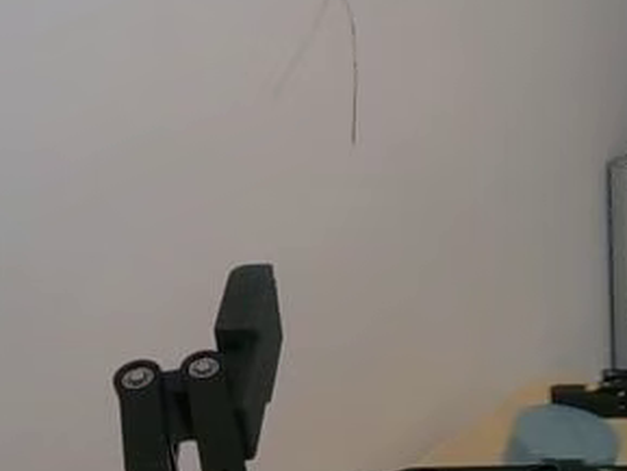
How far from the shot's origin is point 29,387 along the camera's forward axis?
0.451 metres

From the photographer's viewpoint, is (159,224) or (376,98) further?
(376,98)

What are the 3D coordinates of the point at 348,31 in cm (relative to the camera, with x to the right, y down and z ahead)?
(2.5, -14.2, 59.7)

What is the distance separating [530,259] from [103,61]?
0.481 meters

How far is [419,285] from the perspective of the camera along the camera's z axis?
0.681 meters

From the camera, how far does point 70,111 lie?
1.485 ft

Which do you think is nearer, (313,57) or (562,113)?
(313,57)

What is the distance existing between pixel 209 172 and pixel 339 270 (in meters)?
0.136

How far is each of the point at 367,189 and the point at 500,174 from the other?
183 millimetres

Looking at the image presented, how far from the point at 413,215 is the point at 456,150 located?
0.077m

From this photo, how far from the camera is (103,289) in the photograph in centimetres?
47.6

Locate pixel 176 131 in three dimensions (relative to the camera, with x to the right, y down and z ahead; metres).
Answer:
(-0.075, -0.059, 0.500)

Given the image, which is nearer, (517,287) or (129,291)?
(129,291)

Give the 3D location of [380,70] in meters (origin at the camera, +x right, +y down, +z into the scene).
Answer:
(0.050, -0.121, 0.626)

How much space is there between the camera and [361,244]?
0.625 metres

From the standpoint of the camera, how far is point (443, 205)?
0.697 meters

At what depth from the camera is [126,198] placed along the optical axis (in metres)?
0.481

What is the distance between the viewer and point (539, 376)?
84.2cm

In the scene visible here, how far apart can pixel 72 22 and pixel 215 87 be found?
0.312 ft

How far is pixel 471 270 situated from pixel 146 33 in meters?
0.368

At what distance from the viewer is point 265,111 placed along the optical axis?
1.798 ft

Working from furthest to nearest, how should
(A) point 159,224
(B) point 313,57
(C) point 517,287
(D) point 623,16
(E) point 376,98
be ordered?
(D) point 623,16, (C) point 517,287, (E) point 376,98, (B) point 313,57, (A) point 159,224

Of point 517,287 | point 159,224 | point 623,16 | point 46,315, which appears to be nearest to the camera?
point 46,315
